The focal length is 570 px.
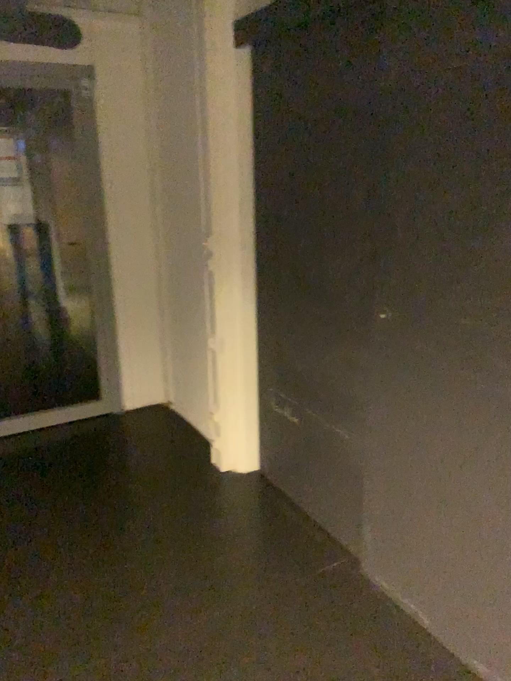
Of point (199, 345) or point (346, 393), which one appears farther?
point (199, 345)

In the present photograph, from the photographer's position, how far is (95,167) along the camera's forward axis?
332cm

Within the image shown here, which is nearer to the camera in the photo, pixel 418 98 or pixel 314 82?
pixel 418 98

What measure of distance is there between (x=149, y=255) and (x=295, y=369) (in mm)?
1510

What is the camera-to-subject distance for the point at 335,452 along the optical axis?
7.51ft

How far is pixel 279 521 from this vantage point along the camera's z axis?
254 centimetres

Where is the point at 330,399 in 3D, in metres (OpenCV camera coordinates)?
(0.30, 0.26, 2.27)

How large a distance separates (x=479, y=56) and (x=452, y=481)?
3.82ft

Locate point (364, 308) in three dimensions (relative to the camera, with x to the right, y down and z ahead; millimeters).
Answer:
(382, -85, 1976)

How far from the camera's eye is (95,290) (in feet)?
11.7

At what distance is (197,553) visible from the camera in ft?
7.66

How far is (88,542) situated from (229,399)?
914 millimetres

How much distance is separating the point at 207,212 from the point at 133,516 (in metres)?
1.44

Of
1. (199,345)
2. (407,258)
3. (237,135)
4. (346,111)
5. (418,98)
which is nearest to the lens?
(418,98)

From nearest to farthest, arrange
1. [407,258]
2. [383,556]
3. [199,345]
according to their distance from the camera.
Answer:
[407,258]
[383,556]
[199,345]

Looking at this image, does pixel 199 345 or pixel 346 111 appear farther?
pixel 199 345

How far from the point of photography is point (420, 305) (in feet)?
5.61

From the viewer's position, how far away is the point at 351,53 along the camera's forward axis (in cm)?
185

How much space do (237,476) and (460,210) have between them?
1.88m

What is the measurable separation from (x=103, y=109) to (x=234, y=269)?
1.40 meters

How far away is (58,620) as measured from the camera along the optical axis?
200cm

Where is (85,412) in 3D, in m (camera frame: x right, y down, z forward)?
(-1.10, 0.51, 3.69)

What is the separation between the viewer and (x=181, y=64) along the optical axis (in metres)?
2.85
